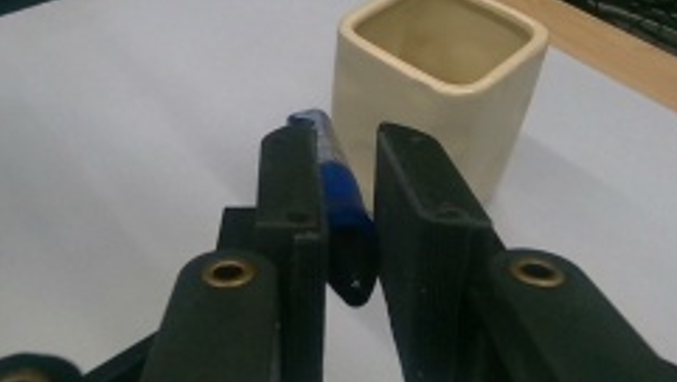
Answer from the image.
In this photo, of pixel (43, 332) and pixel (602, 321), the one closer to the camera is pixel (602, 321).
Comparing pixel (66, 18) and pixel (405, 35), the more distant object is pixel (66, 18).
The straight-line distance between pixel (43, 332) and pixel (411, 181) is 10 inches.
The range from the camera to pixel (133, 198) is 14 inches.
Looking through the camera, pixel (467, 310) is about 3 inches away.
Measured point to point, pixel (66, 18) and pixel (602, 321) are 19 inches apart.
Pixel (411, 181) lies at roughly 3 inches from the camera.
